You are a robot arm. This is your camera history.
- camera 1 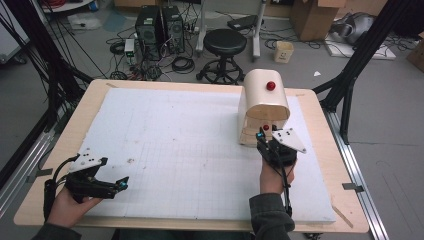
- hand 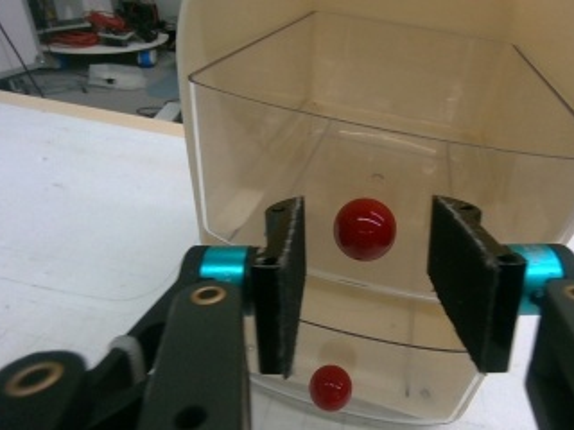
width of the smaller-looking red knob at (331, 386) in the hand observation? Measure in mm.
16
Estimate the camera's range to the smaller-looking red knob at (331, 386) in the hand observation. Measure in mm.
151
